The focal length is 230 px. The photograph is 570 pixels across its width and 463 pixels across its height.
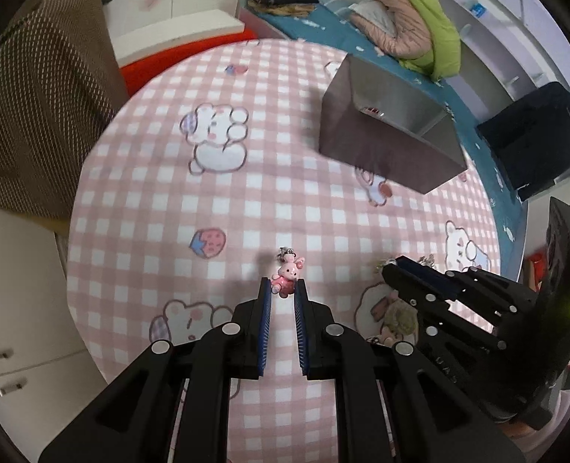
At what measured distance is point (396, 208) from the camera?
21.2cm

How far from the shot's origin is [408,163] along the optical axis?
18.6 cm

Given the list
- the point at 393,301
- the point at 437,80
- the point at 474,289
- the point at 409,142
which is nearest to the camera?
the point at 474,289

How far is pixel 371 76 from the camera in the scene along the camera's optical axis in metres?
0.190

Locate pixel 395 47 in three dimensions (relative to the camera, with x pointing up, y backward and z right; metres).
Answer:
(0.984, -0.821, 0.600)

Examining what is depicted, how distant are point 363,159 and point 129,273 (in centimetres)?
21.9

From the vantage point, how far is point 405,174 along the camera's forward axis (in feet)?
0.671

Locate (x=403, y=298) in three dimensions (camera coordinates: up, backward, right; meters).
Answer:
(-0.048, -0.142, 0.084)

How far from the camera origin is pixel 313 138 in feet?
0.682

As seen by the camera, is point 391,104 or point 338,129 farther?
point 391,104

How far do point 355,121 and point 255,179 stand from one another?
0.092 metres

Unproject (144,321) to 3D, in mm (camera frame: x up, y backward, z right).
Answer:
(-64, -130, -99)

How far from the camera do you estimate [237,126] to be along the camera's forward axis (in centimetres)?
19.1

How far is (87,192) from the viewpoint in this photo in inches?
5.46

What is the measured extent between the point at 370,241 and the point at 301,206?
0.069 meters

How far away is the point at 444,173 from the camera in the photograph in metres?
0.184

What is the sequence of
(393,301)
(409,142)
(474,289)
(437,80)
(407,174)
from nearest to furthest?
(474,289) → (409,142) → (393,301) → (407,174) → (437,80)

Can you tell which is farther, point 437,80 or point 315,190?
point 437,80

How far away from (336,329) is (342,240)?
11.6cm

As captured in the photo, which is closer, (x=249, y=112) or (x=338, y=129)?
(x=338, y=129)

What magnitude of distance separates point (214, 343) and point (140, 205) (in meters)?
0.134

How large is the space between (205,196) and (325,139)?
0.114 metres

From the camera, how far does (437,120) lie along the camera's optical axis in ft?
0.693
